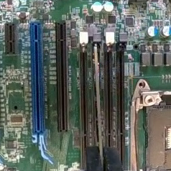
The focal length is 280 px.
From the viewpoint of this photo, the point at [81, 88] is 24 centimetres away.
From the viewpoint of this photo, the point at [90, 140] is 25 centimetres away.
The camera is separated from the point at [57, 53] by 23 centimetres.
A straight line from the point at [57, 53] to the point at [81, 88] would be 4 centimetres long.
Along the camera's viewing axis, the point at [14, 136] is 24 centimetres out.
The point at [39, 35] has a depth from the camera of 23 centimetres.
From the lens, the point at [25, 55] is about 24 centimetres away.
